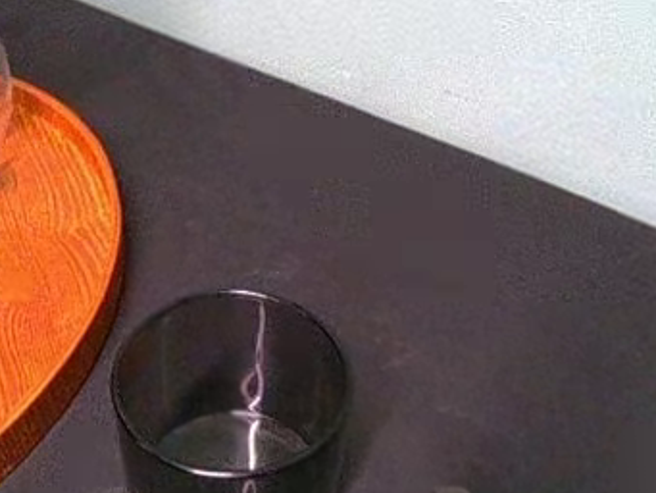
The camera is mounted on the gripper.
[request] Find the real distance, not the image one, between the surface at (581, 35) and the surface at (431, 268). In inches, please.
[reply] It's about 4.9 in.
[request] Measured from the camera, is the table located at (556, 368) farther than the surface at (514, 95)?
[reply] no
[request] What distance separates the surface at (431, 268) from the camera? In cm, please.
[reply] The camera is 32.6 cm from the surface at (431, 268).
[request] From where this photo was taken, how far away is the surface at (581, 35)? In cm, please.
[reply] About 34.8 cm from the camera.
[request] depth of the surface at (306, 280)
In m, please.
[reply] 0.315 m.
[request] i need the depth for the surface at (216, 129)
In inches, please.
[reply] Approximately 15.7 in.
